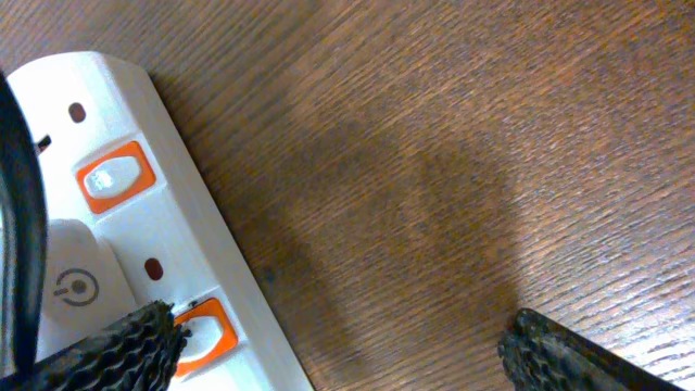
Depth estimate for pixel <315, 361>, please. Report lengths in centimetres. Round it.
around 12 cm
